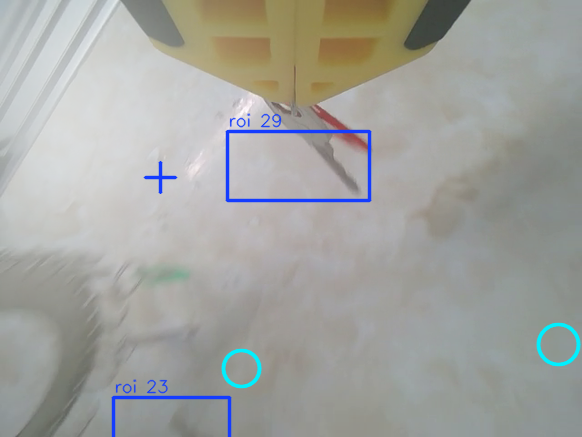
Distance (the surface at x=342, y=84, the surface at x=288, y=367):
23.6 centimeters
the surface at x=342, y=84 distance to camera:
8.0 centimeters
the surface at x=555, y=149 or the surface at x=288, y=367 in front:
the surface at x=555, y=149
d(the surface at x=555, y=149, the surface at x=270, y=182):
17.4 centimeters
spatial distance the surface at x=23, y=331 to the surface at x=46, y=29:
28.3 centimeters
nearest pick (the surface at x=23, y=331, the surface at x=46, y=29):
the surface at x=46, y=29
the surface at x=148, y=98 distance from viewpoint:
27.5 centimeters
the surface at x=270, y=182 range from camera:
25.3 centimeters
